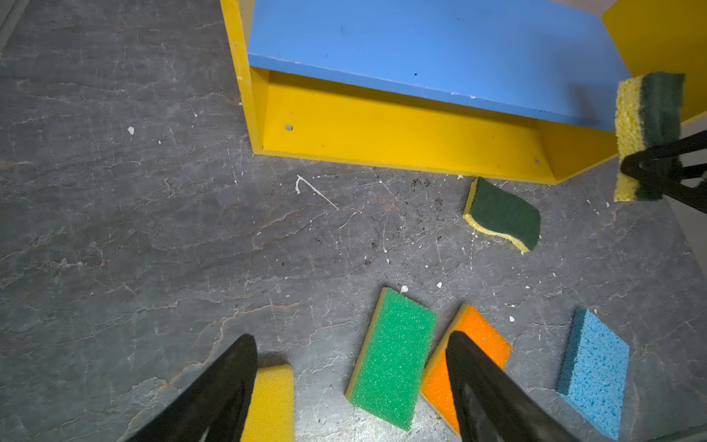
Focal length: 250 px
**Question:** Compared with the jaws, is the blue board at column 521, row 57 on the left or the right?
**Answer:** Right.

**Question:** Compared with the jaws, is the orange sponge at column 470, row 323 on the left or the right?
**Answer:** Right.

**Question:** Compared with the jaws, is the green sponge at column 386, row 378 on the left or the right?
**Answer:** Right.

**Question:** Compared with the jaws, is the yellow sponge at column 271, row 411 on the left or the right?
**Answer:** Left.

**Question:** Compared with the jaws, is the light blue sponge at column 593, row 373 on the left or the right?
**Answer:** Right.

